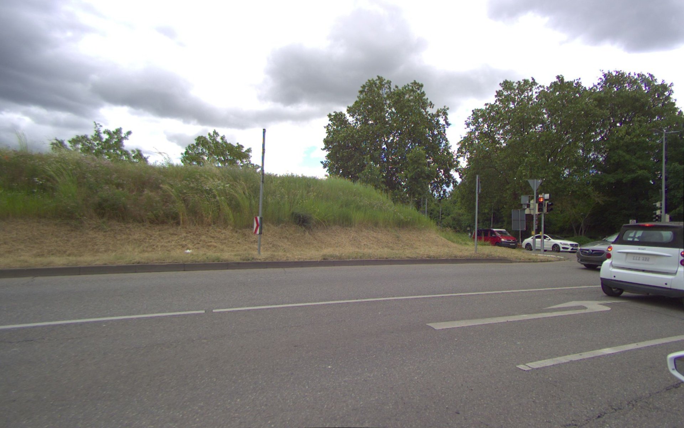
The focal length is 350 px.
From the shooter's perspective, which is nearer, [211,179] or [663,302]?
[663,302]

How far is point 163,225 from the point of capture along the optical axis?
11142mm

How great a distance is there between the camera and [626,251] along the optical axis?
6.87m

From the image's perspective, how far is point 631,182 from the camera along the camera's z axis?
44.2m

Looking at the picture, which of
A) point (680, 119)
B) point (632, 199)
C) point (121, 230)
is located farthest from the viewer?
point (632, 199)

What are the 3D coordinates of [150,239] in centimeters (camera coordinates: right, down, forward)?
(-574, 65, 1040)

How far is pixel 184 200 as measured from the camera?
12254 millimetres

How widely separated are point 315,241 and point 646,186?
4551 cm

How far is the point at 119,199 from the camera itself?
10.8 m

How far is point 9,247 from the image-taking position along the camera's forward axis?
8.45 meters

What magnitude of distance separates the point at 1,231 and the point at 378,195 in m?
14.1

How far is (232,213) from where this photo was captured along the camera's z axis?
1265 cm

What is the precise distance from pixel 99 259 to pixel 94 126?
1028 inches

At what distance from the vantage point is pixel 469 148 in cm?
4181

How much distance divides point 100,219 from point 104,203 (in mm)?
484

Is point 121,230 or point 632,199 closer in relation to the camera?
point 121,230

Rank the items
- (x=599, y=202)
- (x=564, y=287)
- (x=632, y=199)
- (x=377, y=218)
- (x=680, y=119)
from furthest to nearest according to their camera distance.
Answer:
(x=599, y=202) > (x=632, y=199) > (x=680, y=119) > (x=377, y=218) > (x=564, y=287)

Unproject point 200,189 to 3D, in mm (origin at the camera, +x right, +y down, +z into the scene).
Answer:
(-5293, -963, 12902)

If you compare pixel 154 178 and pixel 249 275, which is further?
pixel 154 178

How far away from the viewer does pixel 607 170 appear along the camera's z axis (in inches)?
1497

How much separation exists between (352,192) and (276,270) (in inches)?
389

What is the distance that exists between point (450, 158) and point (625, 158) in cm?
1795

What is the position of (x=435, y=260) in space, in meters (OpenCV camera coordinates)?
(3.11, 1.44, 12.03)
